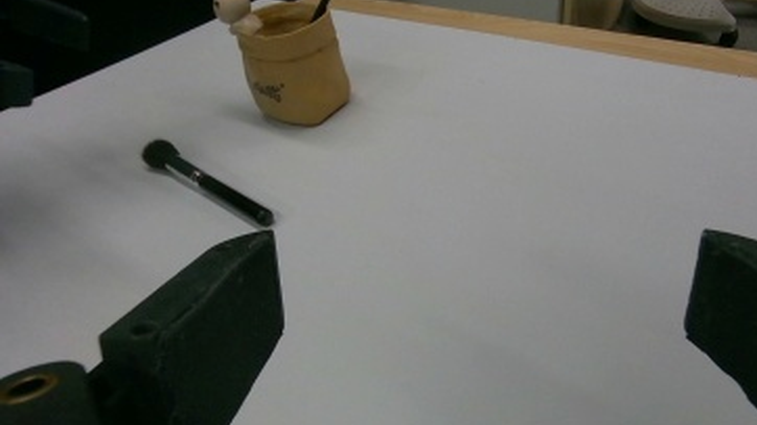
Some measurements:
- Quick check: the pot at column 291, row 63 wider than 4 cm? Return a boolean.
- true
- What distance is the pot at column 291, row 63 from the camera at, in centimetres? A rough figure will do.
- Around 34 cm.
